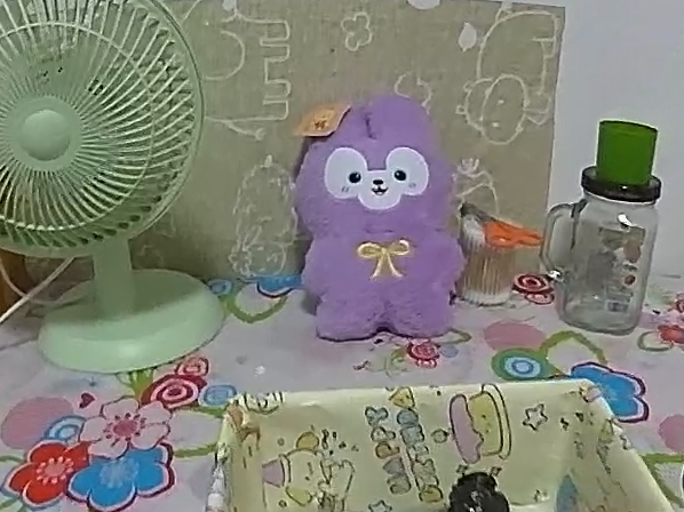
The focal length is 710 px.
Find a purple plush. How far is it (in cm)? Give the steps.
Pixel: (375, 184)
Opposite edges: (302, 223), (449, 212)
Size in pixels = √((449 - 302)² + (223 - 212)²) = 147 px
Real size ≈ 12.8 cm
Distance = focal length × real size / size in pixels = 710 × 12.8 / 147 = 61.8 cm
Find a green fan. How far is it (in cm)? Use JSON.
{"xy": [57, 96], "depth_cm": 40.2}
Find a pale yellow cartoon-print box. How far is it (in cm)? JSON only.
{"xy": [368, 453], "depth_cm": 36.4}
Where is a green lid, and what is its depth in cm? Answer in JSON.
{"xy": [622, 153], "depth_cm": 56.2}
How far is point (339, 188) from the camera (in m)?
0.59
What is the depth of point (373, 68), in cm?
63.7
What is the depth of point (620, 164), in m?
0.57
